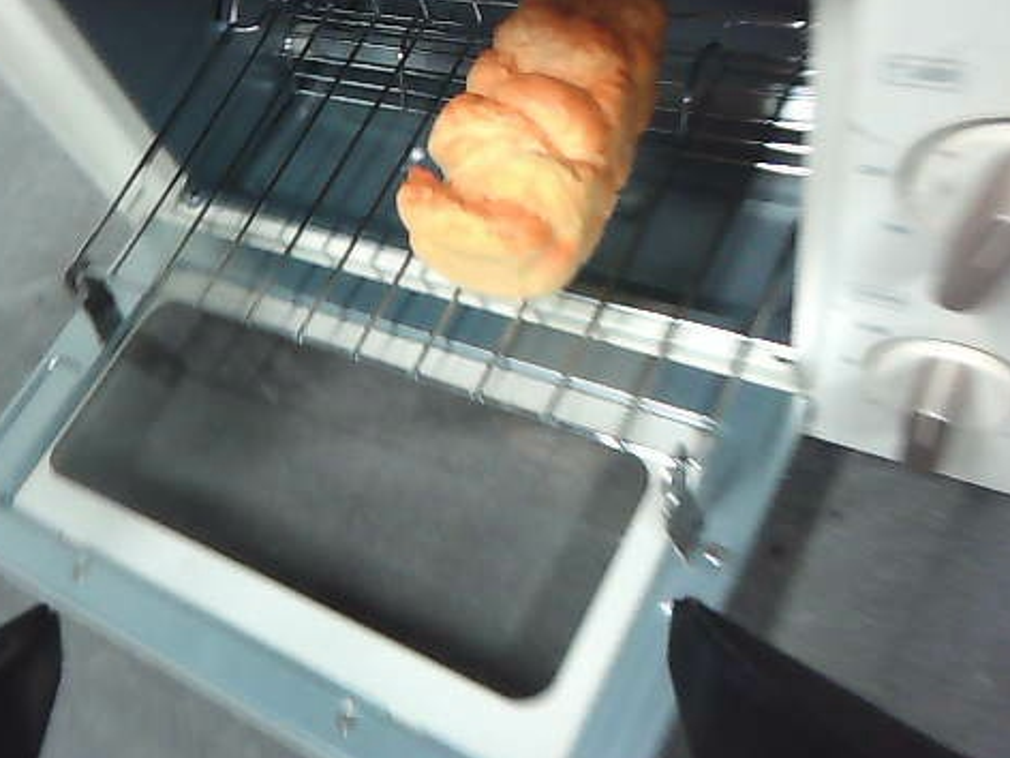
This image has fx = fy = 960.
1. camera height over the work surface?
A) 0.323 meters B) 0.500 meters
A
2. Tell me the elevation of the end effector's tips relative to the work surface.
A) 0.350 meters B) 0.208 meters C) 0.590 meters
B
